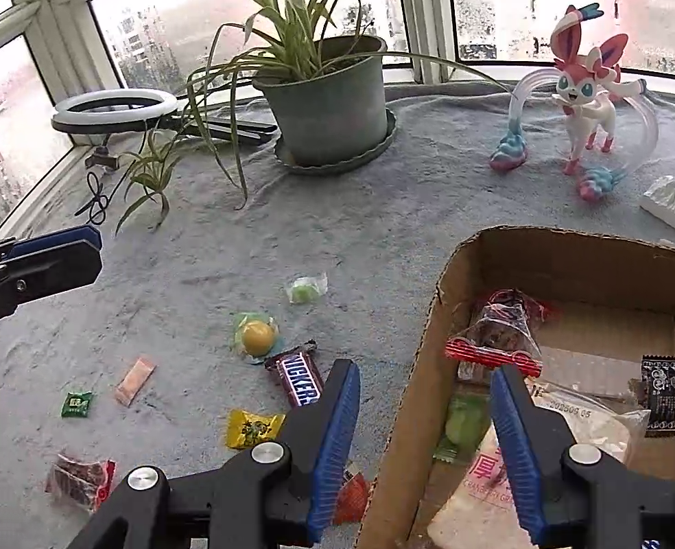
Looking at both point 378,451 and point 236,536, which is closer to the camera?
point 236,536

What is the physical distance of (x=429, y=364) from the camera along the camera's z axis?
0.225 m

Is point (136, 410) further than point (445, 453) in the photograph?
Yes

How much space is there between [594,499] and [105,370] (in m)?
0.412

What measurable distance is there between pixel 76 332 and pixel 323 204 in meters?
0.318

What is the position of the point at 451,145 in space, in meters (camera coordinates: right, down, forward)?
(0.125, -0.146, 0.448)

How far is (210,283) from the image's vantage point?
39.9cm

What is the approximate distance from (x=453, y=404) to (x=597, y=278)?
131mm

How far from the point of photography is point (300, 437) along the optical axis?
8.7 cm

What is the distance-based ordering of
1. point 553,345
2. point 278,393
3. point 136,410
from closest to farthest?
point 553,345 < point 278,393 < point 136,410

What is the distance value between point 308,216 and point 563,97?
0.898 feet

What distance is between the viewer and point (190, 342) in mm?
355

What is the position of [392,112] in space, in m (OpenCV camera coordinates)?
(0.064, -0.201, 0.497)

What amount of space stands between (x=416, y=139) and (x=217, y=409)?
36.2 cm

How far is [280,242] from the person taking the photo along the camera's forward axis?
1.344 feet

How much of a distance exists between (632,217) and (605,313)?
0.124 meters

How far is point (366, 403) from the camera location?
274 millimetres

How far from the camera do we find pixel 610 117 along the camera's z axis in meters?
0.335

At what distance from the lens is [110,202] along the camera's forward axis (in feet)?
1.950

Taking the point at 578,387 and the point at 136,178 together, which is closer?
the point at 578,387

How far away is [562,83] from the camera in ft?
1.021

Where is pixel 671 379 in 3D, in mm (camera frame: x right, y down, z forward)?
(202, 68, 194)

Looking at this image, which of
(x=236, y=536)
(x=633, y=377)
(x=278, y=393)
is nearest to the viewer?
(x=236, y=536)
